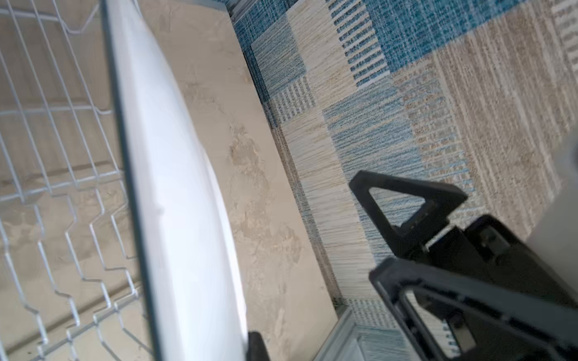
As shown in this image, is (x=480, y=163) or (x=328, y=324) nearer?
(x=480, y=163)

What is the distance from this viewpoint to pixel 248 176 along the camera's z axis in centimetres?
53.8

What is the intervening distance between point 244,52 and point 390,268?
2.209 ft

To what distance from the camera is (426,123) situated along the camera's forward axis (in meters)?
0.537

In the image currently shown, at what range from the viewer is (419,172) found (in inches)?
22.10

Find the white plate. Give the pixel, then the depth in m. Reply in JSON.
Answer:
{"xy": [182, 230], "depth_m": 0.056}

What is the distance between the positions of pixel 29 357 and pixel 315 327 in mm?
490

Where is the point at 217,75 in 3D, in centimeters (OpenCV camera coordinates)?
(-14.5, -19.5, 53.9)

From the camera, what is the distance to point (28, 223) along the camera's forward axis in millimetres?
246

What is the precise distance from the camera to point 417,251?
24.3 cm

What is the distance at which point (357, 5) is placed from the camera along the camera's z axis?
1.805ft

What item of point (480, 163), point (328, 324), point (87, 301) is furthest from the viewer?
point (328, 324)

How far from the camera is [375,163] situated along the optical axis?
23.58 inches

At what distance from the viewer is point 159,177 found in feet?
0.174

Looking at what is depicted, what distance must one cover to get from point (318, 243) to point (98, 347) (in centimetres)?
51.0

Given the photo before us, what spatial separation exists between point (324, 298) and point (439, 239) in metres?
0.451

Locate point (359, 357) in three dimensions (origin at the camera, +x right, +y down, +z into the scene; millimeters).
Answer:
(161, 395, 689)

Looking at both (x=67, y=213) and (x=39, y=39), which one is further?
(x=39, y=39)
